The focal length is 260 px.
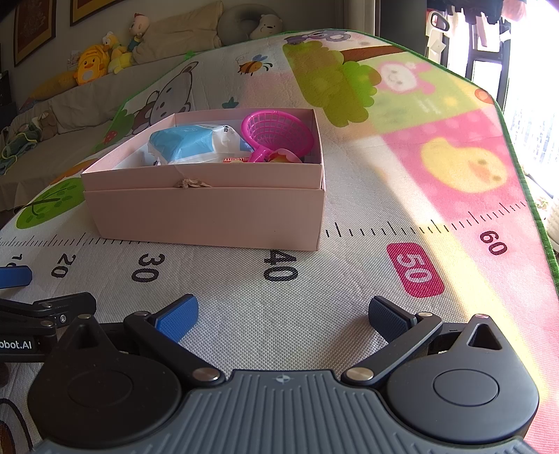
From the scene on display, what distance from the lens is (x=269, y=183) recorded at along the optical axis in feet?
0.521

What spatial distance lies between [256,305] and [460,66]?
137.89 inches

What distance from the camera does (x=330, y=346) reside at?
0.432ft

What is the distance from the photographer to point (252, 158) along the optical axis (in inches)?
9.37

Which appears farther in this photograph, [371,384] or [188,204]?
[188,204]

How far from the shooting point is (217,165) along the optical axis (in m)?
0.155

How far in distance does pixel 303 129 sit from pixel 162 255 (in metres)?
0.200

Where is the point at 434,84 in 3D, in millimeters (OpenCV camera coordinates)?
(268, -268, 347)

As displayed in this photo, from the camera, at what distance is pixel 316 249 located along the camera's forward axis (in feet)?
0.615

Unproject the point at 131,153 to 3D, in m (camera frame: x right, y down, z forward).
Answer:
(-0.157, -0.085, 0.227)

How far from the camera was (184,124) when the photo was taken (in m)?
0.316

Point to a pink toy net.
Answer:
(280, 131)

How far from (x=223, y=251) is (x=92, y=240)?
13.8cm

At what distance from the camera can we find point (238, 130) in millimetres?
317

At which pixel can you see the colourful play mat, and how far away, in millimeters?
(419, 147), 311 millimeters

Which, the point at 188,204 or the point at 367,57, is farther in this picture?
the point at 367,57

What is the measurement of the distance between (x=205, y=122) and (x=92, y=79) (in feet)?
4.701

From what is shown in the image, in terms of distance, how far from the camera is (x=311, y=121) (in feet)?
0.985

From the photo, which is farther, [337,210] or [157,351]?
[337,210]
